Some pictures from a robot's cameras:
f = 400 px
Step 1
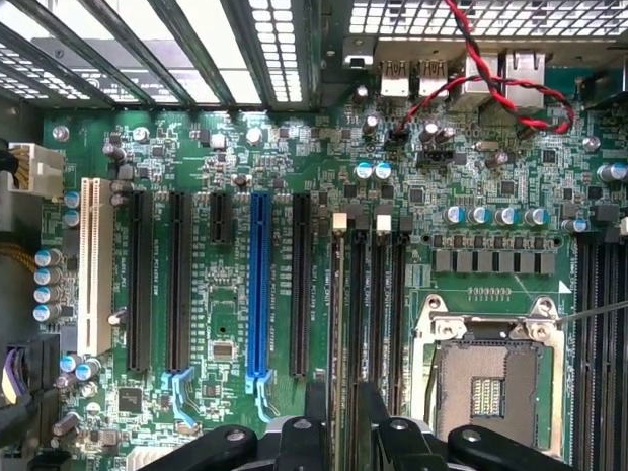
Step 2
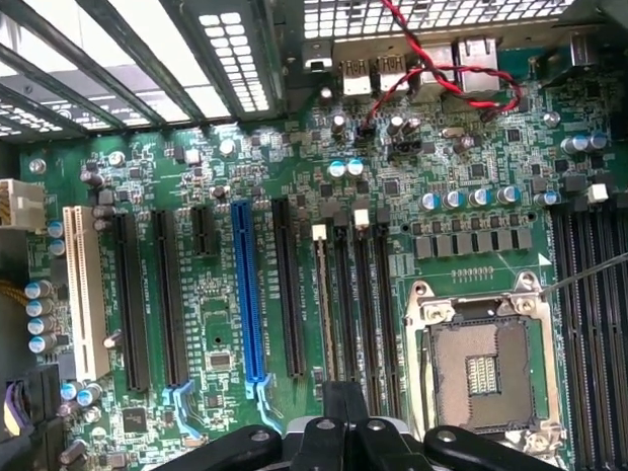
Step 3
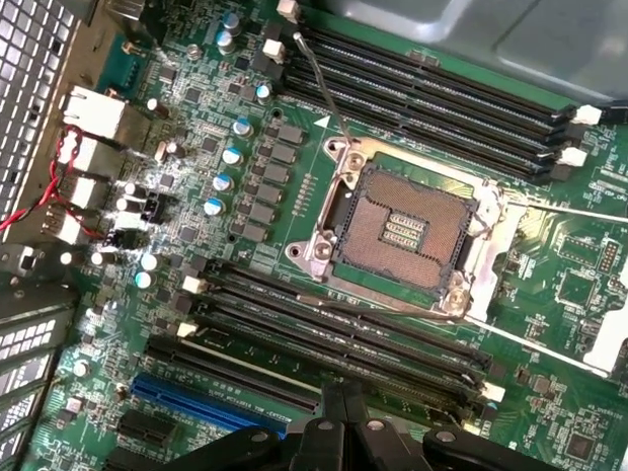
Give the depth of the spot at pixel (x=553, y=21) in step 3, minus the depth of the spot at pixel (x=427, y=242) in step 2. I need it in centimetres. -4.4 cm.
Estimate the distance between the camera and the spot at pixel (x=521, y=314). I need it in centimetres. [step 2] About 20.5 cm.
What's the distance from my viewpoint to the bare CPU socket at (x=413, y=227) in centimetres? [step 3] About 20.0 cm.
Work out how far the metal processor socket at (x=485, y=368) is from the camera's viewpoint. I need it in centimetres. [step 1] About 20.0 cm.
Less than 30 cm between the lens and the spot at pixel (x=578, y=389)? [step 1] Yes.
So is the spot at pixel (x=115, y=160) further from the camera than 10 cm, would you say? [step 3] Yes.
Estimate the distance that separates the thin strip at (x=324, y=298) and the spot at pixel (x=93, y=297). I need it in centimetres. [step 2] About 11.5 cm.
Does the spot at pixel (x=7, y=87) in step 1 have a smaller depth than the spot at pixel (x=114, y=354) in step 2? Yes.
